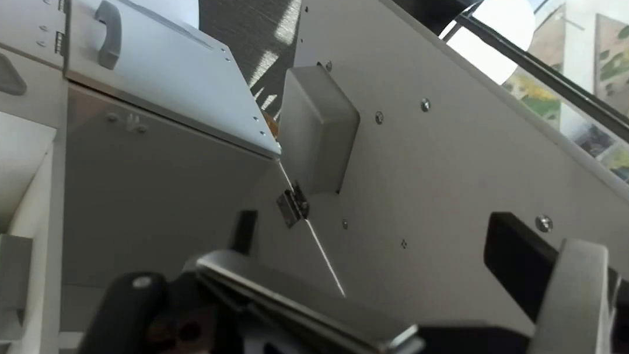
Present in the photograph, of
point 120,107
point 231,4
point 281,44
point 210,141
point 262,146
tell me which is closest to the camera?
point 120,107

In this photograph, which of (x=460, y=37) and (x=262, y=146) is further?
(x=460, y=37)

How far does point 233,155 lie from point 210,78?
0.132 meters

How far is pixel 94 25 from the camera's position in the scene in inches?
17.70

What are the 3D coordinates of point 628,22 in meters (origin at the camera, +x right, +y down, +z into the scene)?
(1.267, -0.627, 1.786)

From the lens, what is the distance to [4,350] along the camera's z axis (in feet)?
0.758

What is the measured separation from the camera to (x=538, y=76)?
1.696 m

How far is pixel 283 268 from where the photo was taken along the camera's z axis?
0.467 m

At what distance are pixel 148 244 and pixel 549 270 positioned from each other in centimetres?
49.7

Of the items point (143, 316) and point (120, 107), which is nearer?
point (143, 316)

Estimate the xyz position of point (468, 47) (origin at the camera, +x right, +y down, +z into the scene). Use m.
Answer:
(0.606, -0.513, 1.709)

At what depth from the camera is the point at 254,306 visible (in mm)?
97

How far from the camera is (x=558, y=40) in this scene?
1.940 metres

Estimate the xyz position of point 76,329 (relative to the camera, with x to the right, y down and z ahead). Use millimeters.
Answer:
(-279, 179, 492)

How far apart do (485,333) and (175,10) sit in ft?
2.367

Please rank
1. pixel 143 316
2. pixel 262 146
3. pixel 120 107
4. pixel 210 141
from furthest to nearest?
pixel 262 146
pixel 210 141
pixel 120 107
pixel 143 316

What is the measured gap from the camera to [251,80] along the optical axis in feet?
5.525

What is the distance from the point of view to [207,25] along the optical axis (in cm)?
146.4

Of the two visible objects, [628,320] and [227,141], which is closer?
[628,320]

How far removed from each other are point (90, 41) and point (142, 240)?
241mm

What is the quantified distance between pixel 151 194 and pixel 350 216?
0.239 metres

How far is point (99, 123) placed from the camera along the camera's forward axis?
0.396 meters

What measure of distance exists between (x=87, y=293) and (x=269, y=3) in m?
1.230
